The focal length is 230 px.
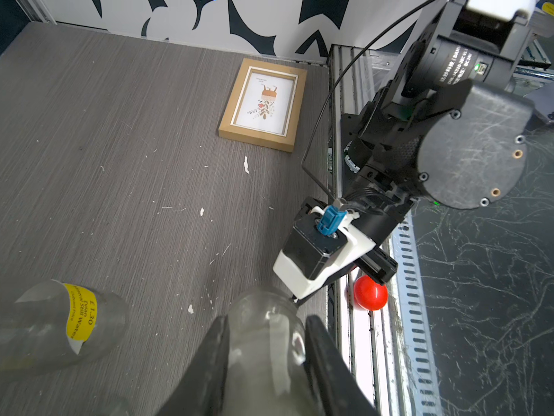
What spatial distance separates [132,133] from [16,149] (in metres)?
0.190

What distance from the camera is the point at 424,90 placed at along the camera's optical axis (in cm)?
18.3

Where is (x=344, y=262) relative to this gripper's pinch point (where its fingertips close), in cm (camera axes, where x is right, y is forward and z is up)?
(5.6, 8.4, 0.9)

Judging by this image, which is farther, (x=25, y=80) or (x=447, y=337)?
(x=25, y=80)

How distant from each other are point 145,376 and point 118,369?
1.38 inches

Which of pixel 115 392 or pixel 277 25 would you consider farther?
pixel 277 25

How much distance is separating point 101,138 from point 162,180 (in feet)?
0.476

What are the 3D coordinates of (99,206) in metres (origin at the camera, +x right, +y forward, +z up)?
(-0.284, 0.354, 0.003)

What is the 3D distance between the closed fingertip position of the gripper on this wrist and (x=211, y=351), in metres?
0.028

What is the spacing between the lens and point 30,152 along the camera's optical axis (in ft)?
1.224

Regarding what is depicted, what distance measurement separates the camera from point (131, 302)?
31.2 cm

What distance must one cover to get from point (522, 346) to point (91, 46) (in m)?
0.922

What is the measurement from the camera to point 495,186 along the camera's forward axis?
13.6cm

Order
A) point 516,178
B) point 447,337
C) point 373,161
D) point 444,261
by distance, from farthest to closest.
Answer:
point 444,261
point 447,337
point 373,161
point 516,178

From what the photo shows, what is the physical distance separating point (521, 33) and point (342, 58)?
1.381ft

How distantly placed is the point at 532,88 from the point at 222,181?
0.734m

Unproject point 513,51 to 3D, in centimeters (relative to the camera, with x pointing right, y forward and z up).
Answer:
(17.1, 17.5, 10.6)

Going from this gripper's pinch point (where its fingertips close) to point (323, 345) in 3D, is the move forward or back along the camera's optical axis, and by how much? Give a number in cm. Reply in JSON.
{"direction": "back", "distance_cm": 1.8}

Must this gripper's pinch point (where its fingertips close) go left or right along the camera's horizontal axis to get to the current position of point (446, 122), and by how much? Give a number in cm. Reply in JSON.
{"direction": "right", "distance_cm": 10.0}

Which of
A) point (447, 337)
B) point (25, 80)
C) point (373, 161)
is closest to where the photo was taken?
point (373, 161)

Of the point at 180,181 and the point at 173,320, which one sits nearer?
the point at 173,320

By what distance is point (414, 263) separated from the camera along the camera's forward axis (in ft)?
1.255

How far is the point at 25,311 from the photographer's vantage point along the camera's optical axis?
16.8cm

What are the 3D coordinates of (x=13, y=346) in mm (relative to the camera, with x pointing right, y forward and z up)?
(-191, 161, -93)

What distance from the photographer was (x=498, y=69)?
0.178 meters

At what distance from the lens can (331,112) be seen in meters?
0.482

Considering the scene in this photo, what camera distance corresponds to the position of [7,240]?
32.0 centimetres
